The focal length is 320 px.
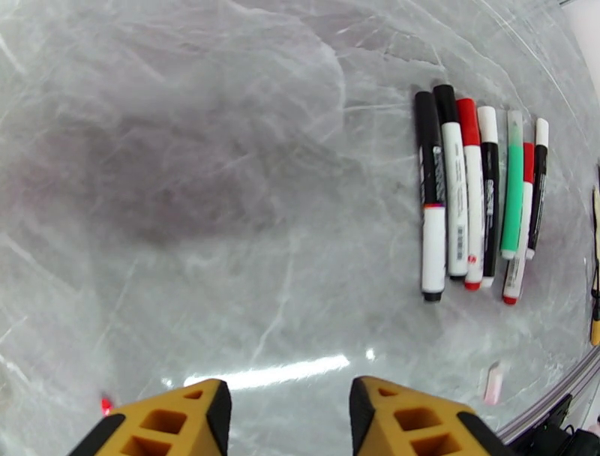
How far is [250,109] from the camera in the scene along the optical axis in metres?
0.180

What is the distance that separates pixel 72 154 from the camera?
0.159m

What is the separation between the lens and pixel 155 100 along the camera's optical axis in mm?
168

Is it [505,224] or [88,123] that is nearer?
[88,123]

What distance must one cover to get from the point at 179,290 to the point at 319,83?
15.6 cm

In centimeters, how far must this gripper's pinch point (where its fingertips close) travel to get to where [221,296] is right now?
10.4

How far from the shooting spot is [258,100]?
0.180 metres

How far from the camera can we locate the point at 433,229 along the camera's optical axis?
0.193 meters

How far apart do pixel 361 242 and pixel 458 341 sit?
0.125 metres

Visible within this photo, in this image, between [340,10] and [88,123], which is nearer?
[88,123]

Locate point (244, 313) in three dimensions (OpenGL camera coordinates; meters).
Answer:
(-0.029, -0.046, -0.186)

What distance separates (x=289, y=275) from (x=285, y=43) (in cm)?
15.2

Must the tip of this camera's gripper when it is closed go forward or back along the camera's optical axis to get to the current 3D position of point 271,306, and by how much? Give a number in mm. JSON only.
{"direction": "forward", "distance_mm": 99}

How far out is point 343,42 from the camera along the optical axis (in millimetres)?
188

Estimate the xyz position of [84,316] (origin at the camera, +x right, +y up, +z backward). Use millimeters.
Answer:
(-136, -52, -166)

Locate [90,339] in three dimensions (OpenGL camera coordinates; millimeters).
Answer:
(-135, -68, -167)

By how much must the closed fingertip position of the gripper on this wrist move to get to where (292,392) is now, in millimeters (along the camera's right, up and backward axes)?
(-3, -57, -105)

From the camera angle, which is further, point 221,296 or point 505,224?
point 505,224

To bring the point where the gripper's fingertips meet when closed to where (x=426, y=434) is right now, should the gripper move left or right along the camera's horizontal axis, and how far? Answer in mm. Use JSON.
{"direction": "right", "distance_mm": 29}

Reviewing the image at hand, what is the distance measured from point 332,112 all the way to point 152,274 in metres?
0.149

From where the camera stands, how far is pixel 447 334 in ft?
0.711

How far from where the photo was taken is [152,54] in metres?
0.164

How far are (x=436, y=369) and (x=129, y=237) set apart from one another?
0.797 feet

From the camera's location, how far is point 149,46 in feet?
0.535

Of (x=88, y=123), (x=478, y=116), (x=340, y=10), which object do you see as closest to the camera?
(x=88, y=123)

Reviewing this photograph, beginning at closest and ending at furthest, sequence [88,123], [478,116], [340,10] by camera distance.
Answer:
[88,123] < [340,10] < [478,116]

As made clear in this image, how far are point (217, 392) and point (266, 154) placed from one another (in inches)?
5.42
